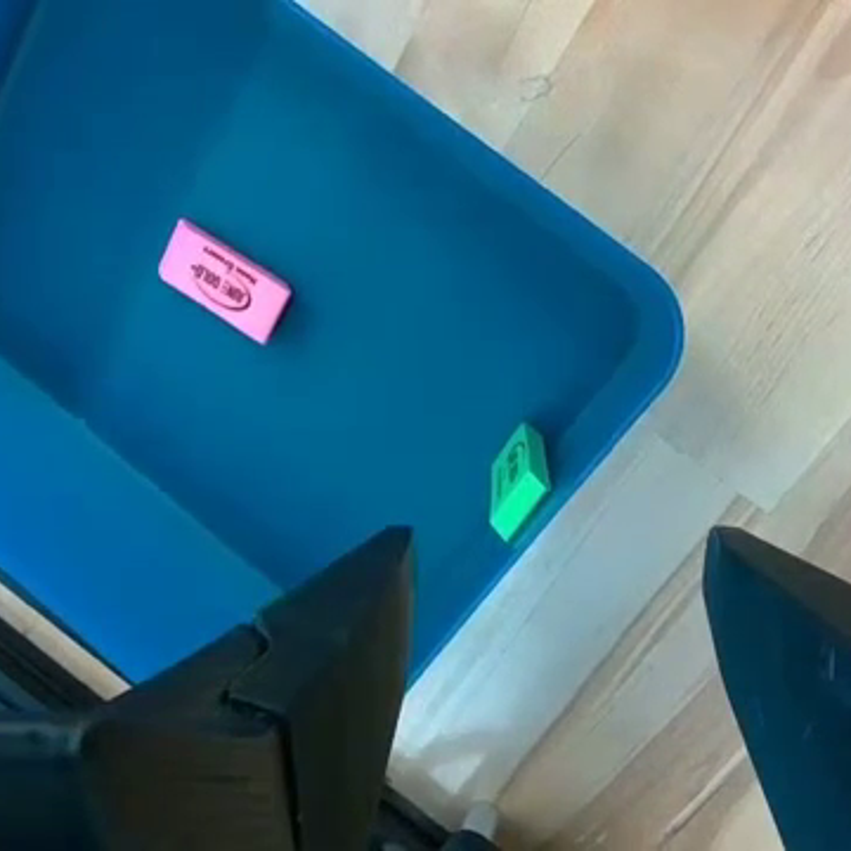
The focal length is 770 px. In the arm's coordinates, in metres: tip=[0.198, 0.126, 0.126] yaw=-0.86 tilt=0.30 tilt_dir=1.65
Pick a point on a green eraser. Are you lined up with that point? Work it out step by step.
Green eraser: pixel (523, 481)
Where the gripper would land: (644, 417)
Offset right in the image ≈ -0.029 m
Offset up in the image ≈ -0.012 m
Image right, in the arm's axes = (cos(yaw), sin(yaw)) = (cos(-0.86), sin(-0.86)) = (0.652, -0.758)
Image up, in the arm's axes = (-sin(yaw), cos(yaw)) = (0.758, 0.652)
Move = offset right × image right + offset up × image up = -0.029 × (0.652, -0.758) + (-0.012) × (0.758, 0.652) = (-0.028, 0.014) m
Goal = tip + move = (0.198, 0.126) + (-0.028, 0.014) = (0.170, 0.140) m
Distance to move = √((-0.028)² + 0.014²) = 0.031 m
Lined up (within 0.02 m)? 0.031 ≥ 0.02, so no
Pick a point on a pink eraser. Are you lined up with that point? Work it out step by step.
Pink eraser: pixel (232, 287)
Where the gripper would land: (644, 417)
Offset right in the image ≈ -0.136 m
Offset up in the image ≈ 0.042 m
Image right, in the arm's axes = (cos(yaw), sin(yaw)) = (cos(-0.86), sin(-0.86)) = (0.652, -0.758)
Image up, in the arm's axes = (-sin(yaw), cos(yaw)) = (0.758, 0.652)
Move = offset right × image right + offset up × image up = -0.136 × (0.652, -0.758) + 0.042 × (0.758, 0.652) = (-0.057, 0.130) m
Goal = tip + move = (0.198, 0.126) + (-0.057, 0.130) = (0.141, 0.256) m
Distance to move = √((-0.057)² + 0.130²) = 0.142 m
Lined up (within 0.02 m)? 0.142 ≥ 0.02, so no
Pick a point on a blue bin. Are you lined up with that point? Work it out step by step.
Blue bin: pixel (159, 459)
Where the gripper would land: (644, 417)
Offset right in the image ≈ -0.180 m
Offset up in the image ≈ -0.022 m
Image right, in the arm's axes = (cos(yaw), sin(yaw)) = (cos(-0.86), sin(-0.86)) = (0.652, -0.758)
Image up, in the arm's axes = (-sin(yaw), cos(yaw)) = (0.758, 0.652)
Move = offset right × image right + offset up × image up = -0.180 × (0.652, -0.758) + (-0.022) × (0.758, 0.652) = (-0.134, 0.122) m
Goal = tip + move = (0.198, 0.126) + (-0.134, 0.122) = (0.064, 0.248) m
Distance to move = √((-0.134)² + 0.122²) = 0.181 m
Lined up (within 0.02 m)? 0.181 ≥ 0.02, so no
